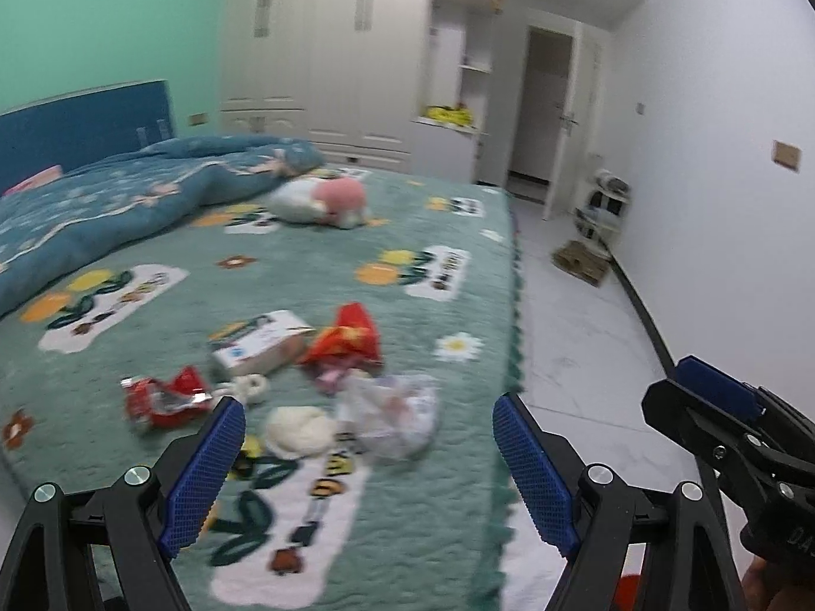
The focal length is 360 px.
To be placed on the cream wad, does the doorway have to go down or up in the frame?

down

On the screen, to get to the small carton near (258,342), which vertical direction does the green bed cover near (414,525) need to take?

up

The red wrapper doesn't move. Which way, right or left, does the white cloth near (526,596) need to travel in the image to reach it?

left

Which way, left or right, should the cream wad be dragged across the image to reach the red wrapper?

left

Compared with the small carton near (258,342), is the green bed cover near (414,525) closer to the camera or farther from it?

closer

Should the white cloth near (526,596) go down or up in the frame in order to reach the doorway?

up

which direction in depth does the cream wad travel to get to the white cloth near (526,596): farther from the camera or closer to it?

farther

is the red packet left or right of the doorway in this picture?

left

